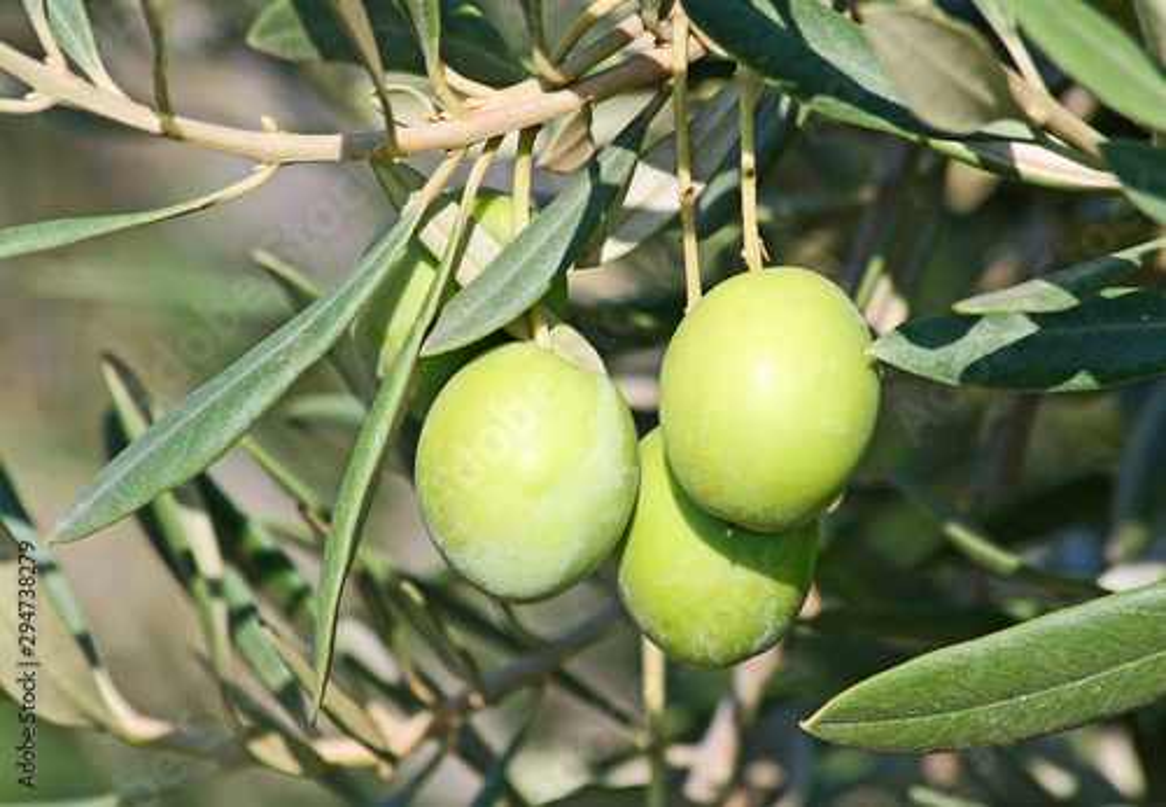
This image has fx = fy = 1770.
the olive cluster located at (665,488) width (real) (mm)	45
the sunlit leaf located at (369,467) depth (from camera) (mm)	161
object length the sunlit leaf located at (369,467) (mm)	48
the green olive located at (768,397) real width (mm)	20
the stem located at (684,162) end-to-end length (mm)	28
